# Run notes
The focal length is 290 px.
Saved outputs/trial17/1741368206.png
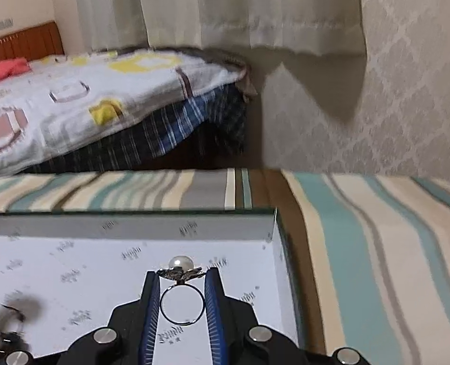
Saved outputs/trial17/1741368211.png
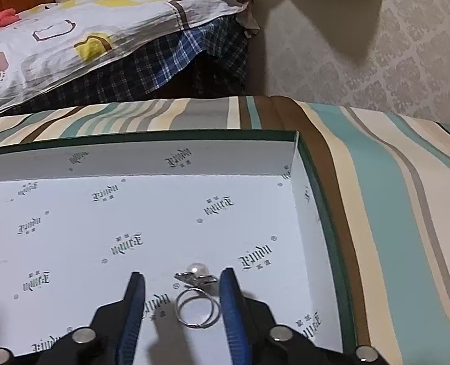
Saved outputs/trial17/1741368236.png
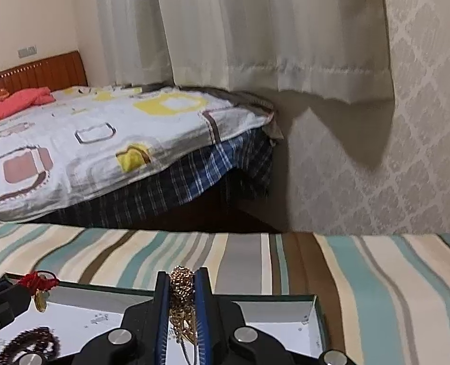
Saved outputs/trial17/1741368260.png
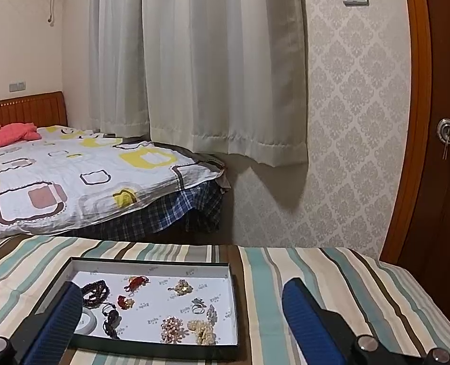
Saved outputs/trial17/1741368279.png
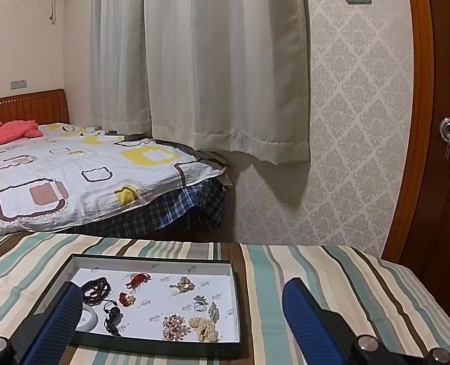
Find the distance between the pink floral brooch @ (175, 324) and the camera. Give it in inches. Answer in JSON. {"answer_in": 16.4}
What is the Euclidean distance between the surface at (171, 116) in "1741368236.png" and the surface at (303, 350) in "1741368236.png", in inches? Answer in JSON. {"answer_in": 28.6}
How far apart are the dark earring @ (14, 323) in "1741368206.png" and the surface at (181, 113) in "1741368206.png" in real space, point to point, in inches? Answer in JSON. {"answer_in": 26.7}
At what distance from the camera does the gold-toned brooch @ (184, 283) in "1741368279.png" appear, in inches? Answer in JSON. {"answer_in": 20.1}
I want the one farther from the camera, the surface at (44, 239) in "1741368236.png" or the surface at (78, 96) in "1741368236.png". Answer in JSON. {"answer": "surface at (78, 96) in \"1741368236.png\""}
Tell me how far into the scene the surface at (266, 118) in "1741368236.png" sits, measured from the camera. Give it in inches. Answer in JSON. {"answer_in": 34.0}
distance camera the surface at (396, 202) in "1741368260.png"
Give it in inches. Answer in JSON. {"answer_in": 31.3}
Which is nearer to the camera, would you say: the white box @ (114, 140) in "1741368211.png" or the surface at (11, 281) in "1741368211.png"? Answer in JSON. {"answer": "surface at (11, 281) in \"1741368211.png\""}
